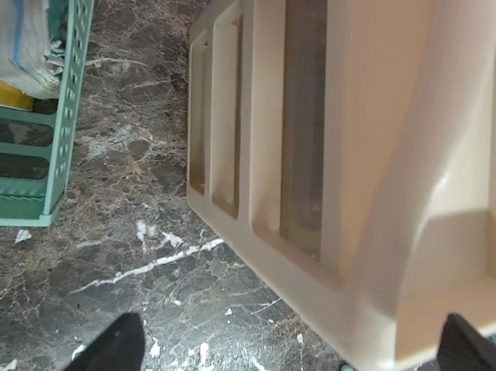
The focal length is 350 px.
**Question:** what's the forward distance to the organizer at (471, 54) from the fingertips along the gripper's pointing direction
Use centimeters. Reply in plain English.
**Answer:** Projected onto the approach axis, the distance from the fingertips to the organizer at (471, 54) comes to 1.0 cm.

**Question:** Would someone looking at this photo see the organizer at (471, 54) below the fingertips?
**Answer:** No.

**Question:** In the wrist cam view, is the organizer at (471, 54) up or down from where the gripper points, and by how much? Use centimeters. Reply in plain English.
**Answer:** In the gripper's frame, the organizer at (471, 54) sits relative to its pointing line, up or down, at 7.0 cm up.

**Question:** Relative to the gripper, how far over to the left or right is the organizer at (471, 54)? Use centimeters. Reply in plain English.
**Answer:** The sideways correction needed to align the end effector with the organizer at (471, 54) is 3.8 cm right.

